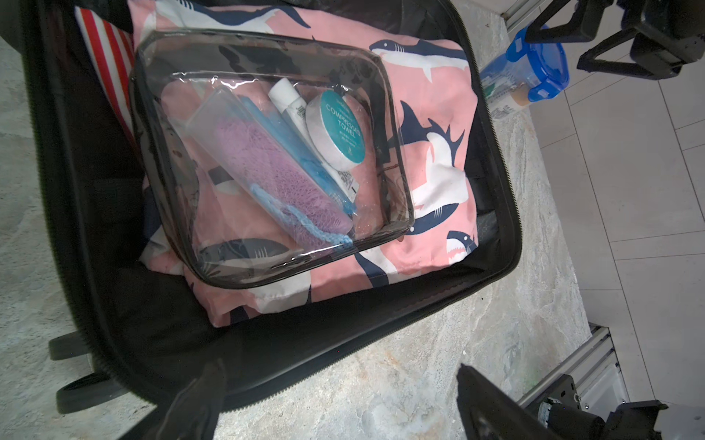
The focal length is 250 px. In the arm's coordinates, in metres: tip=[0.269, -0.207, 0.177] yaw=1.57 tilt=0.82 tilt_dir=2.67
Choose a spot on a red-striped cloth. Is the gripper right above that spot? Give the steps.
Red-striped cloth: pixel (103, 53)
Where the gripper would land: (295, 348)
Offset right in the image ≈ -0.121 m
Offset up in the image ≈ 0.165 m
Image right, in the arm's axes = (cos(yaw), sin(yaw)) = (cos(1.57), sin(1.57)) = (0.001, 1.000)
Image up, in the arm's axes = (-sin(yaw), cos(yaw)) = (-1.000, 0.001)
Move = offset right · image right + offset up · image up = -0.121 · (0.001, 1.000) + 0.165 · (-1.000, 0.001) = (-0.165, -0.121) m
Goal = tip + move = (0.269, -0.207) + (-0.165, -0.121) = (0.104, -0.328) m
Length of the move = √((-0.165)² + (-0.121)²) = 0.205 m
Lined up (within 0.02 m)? 0.205 ≥ 0.02, so no
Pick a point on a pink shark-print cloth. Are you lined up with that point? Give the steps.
Pink shark-print cloth: pixel (430, 95)
Where the gripper would land: (295, 348)
Offset right in the image ≈ 0.125 m
Offset up in the image ≈ 0.206 m
Image right, in the arm's axes = (cos(yaw), sin(yaw)) = (cos(1.57), sin(1.57)) = (0.001, 1.000)
Image up, in the arm's axes = (-sin(yaw), cos(yaw)) = (-1.000, 0.001)
Move = offset right · image right + offset up · image up = 0.125 · (0.001, 1.000) + 0.206 · (-1.000, 0.001) = (-0.206, 0.125) m
Goal = tip + move = (0.269, -0.207) + (-0.206, 0.125) = (0.063, -0.082) m
Length of the move = √((-0.206)² + 0.125²) = 0.241 m
Lined up (within 0.02 m)? 0.241 ≥ 0.02, so no
